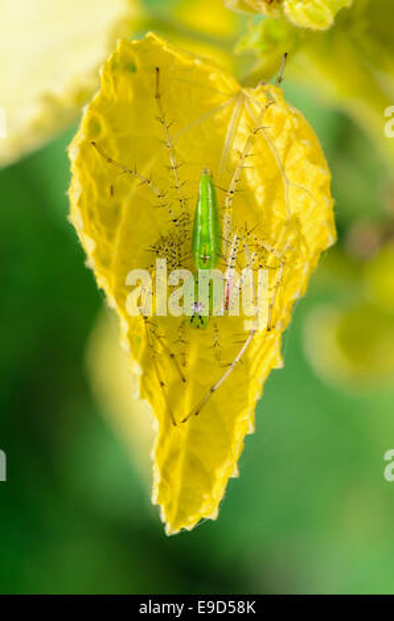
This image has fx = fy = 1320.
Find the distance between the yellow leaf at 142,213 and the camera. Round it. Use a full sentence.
Looking through the camera, the yellow leaf at 142,213 is about 0.15 m away.
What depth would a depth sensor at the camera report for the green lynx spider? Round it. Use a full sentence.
The camera is separated from the green lynx spider by 0.15 m.
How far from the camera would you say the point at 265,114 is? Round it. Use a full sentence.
From the lens, the point at 265,114 is about 0.15 m away.
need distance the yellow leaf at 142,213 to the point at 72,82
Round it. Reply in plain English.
Straight-line distance, the yellow leaf at 142,213 to the point at 72,82: 0.03 m.
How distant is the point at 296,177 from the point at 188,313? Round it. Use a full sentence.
The distance separating the point at 188,313 and the point at 296,177 is roughly 0.02 m.
